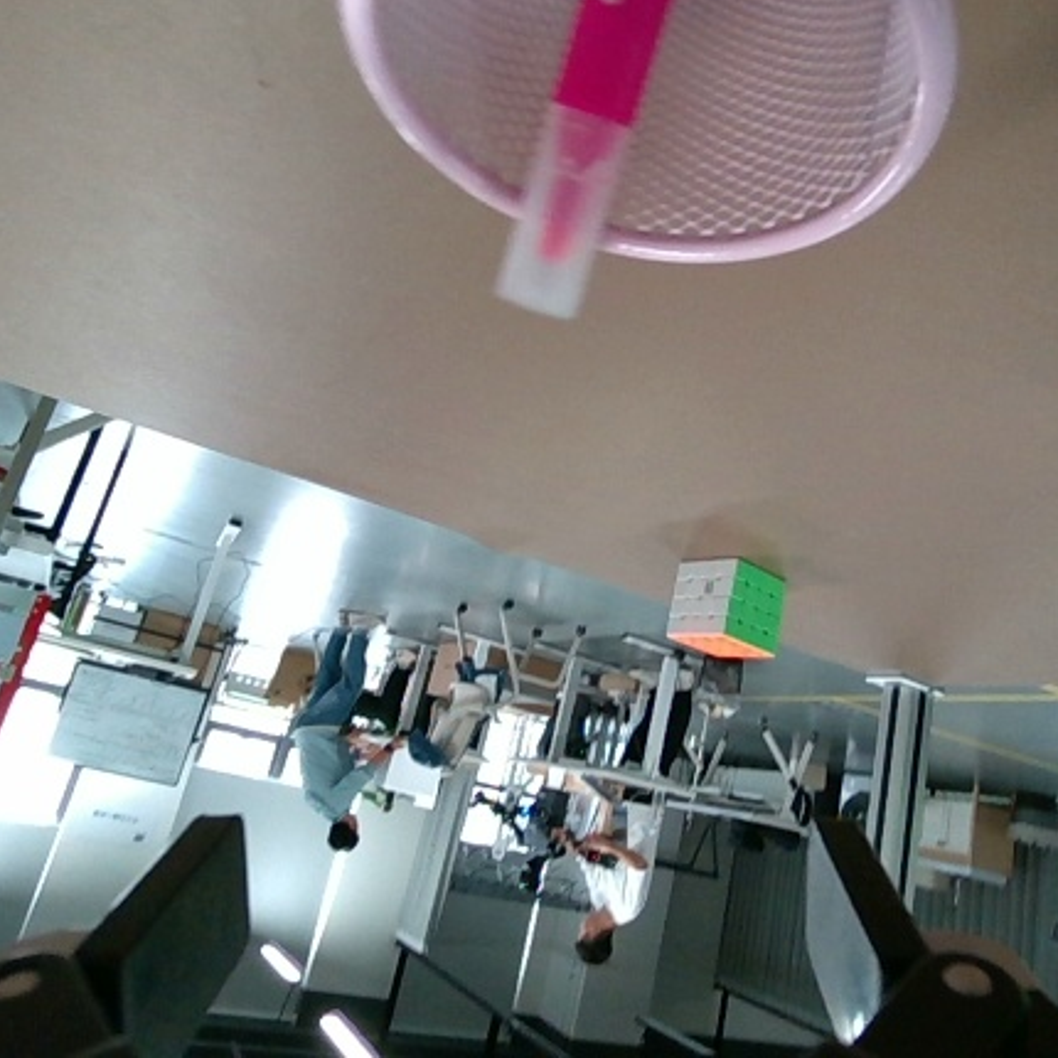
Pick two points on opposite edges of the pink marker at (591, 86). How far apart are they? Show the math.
True size ~ 1.4 cm
Edge pixels: (558, 77), (641, 101)
Size in the image = sqrt((641 - 558)**2 + (101 - 77)**2) = 86 px
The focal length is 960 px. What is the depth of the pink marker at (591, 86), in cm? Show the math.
Distance = focal length * true size / size in the image = 960 * 1.4 / 86 = 15.6 cm
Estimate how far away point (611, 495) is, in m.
0.62
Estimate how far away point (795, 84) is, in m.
0.17
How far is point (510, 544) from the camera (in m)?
0.80
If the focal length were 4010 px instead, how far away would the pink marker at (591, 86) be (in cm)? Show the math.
Distance = focal length * true size / size in the image = 4010 * 1.4 / 86 = 65.3 cm
